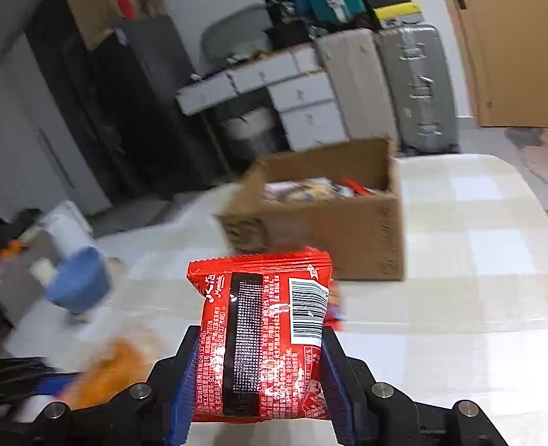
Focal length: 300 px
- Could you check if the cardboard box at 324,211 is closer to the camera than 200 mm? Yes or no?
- No
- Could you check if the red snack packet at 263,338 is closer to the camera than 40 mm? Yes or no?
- No
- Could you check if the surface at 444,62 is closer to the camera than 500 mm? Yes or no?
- No
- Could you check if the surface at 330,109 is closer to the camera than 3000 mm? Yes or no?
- Yes
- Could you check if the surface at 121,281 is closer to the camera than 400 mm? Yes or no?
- No
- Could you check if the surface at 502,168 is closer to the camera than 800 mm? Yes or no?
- Yes
